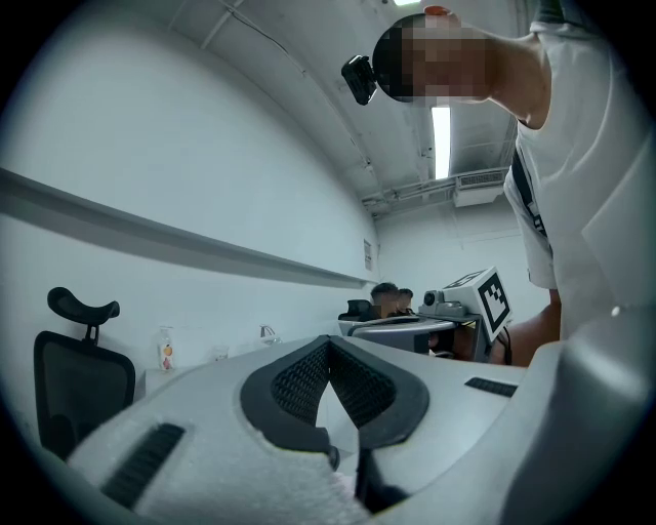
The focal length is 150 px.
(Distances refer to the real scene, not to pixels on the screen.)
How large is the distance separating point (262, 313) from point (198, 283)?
1.637 feet

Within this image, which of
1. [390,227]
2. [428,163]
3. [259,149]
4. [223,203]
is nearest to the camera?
[223,203]

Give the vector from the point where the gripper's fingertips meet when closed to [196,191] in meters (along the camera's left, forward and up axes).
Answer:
(0.692, 0.527, 0.422)

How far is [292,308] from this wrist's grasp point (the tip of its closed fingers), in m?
1.30

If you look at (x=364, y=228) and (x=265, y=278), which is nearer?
(x=265, y=278)

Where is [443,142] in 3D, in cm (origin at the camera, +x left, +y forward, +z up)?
(-129.2, 122.8, 132.2)

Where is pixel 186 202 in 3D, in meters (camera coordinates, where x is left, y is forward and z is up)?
(0.701, 0.594, 0.294)

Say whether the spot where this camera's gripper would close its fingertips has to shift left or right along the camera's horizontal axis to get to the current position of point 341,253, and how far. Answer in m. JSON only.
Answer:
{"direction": "right", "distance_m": 0.180}

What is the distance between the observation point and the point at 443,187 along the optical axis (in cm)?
227.1

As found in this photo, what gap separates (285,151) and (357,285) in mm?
2123

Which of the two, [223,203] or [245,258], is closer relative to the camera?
[223,203]

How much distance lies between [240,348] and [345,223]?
1857mm

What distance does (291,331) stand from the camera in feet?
3.78

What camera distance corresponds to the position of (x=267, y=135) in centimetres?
106.5

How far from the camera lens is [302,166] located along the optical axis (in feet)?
4.74

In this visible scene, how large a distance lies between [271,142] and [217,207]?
2.681 feet

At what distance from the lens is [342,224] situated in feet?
6.69

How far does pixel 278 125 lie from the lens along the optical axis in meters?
1.18

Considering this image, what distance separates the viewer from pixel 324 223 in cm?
165.1

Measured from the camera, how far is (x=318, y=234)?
153.4 cm

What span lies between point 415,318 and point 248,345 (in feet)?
3.67

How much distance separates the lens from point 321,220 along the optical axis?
1.60 m

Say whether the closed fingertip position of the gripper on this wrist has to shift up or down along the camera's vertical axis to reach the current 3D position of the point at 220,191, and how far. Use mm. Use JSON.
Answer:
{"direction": "up", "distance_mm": 460}

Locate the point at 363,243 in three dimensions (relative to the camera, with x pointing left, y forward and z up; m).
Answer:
(-0.626, 2.595, 0.301)

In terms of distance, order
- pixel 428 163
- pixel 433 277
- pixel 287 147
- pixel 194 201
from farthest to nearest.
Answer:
pixel 433 277
pixel 428 163
pixel 287 147
pixel 194 201

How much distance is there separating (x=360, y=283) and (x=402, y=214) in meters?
1.83

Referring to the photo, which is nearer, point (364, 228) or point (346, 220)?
point (346, 220)
